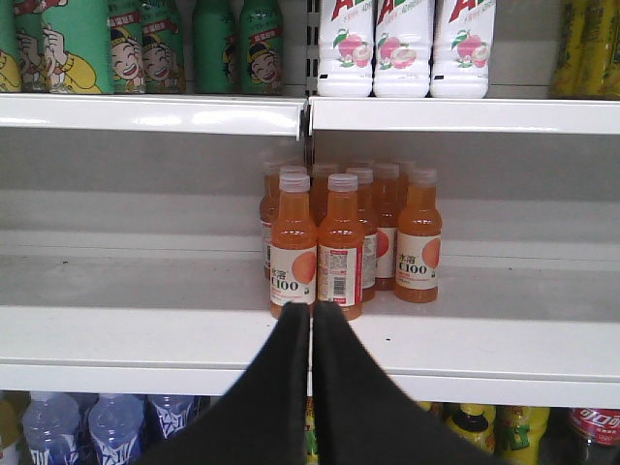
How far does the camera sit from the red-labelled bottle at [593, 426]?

27.6in

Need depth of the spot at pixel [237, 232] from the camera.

33.9in

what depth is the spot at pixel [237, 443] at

2.4in

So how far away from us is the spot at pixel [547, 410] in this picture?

27.9in

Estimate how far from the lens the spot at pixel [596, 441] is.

27.7in

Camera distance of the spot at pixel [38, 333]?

23.9in

